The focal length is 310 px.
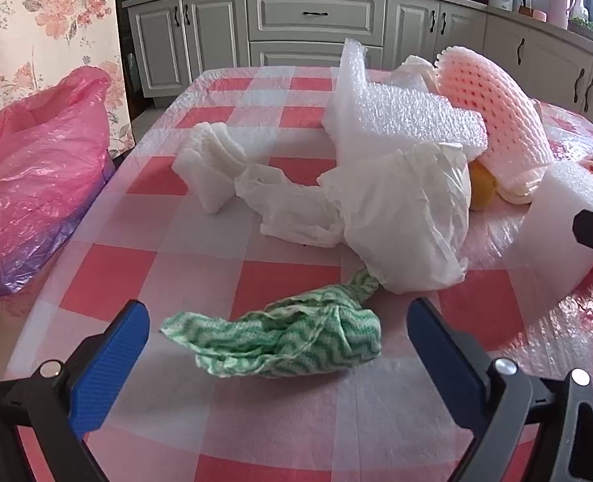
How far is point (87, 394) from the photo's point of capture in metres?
0.063

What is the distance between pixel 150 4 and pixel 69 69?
55.64 inches

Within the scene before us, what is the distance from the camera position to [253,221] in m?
0.206

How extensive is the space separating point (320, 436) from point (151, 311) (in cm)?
10.9

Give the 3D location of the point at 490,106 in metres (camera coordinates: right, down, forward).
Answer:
(0.133, -0.087, 0.168)

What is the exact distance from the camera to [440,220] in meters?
0.129

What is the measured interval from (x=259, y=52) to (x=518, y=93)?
1665 mm

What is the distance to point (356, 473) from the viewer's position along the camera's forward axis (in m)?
0.105

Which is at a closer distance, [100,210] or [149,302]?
[149,302]

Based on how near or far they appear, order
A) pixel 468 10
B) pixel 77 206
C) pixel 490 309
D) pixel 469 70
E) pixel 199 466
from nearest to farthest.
pixel 199 466
pixel 490 309
pixel 469 70
pixel 77 206
pixel 468 10

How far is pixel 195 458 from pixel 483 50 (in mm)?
1958

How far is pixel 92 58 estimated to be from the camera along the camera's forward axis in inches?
18.02

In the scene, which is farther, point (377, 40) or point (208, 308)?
point (377, 40)

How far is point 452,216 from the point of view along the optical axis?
0.131 meters

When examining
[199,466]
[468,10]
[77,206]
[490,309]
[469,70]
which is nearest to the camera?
[199,466]

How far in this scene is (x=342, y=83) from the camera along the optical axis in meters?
0.160

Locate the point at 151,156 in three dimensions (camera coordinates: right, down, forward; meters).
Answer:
(-0.138, -0.079, 0.267)

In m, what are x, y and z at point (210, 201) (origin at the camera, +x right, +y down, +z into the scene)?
(-0.058, -0.026, 0.205)

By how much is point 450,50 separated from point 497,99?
0.217 ft

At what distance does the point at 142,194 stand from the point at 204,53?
1.700 m

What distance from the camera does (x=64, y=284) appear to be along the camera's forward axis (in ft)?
0.544

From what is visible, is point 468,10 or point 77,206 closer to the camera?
point 77,206

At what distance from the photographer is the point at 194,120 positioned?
31.5 centimetres
